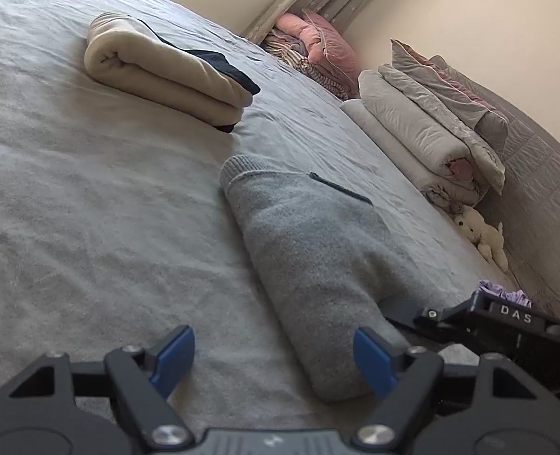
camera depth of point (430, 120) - 123 cm
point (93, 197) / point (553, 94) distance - 207 cm
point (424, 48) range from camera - 201 cm
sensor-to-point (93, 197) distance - 18 cm
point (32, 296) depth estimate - 12 cm
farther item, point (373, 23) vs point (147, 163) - point (373, 23)
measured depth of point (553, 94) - 135 cm
